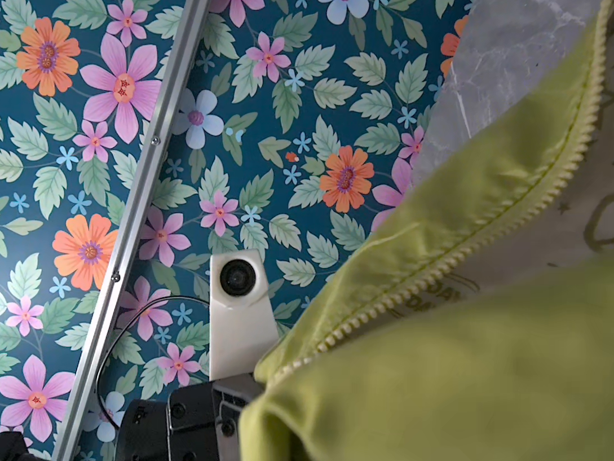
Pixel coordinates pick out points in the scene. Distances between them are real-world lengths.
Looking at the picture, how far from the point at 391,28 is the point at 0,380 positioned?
0.841 meters

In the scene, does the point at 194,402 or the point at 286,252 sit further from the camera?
the point at 286,252

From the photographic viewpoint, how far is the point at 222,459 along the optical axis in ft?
0.624

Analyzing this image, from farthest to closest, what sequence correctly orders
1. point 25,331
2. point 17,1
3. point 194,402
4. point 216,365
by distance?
point 25,331, point 17,1, point 216,365, point 194,402

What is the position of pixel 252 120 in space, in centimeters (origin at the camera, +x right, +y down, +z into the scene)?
(-9.0, -16.5, 61.5)

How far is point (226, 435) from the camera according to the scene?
0.192m

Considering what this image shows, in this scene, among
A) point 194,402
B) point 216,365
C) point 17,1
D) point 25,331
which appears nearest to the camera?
point 194,402

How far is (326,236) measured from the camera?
66.2 centimetres

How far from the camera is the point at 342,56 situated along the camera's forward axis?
634 millimetres

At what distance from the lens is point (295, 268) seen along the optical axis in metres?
0.657

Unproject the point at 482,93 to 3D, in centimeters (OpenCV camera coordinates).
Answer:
(20.5, -15.1, 49.0)

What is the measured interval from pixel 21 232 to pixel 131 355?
25.7cm

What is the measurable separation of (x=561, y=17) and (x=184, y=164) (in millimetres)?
488

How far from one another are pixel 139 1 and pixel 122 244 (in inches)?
13.36

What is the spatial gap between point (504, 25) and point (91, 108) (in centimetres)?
56.6

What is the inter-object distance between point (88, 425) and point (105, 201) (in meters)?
0.368

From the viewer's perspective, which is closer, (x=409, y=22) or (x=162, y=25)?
(x=162, y=25)

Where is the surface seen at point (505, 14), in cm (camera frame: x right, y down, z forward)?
(23.4, -24.2, 50.2)

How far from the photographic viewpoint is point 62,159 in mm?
552

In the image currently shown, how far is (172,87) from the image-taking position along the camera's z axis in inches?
21.50

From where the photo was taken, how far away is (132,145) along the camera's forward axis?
1.881 ft

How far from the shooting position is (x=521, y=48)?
0.448 meters

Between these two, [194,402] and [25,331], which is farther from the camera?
[25,331]
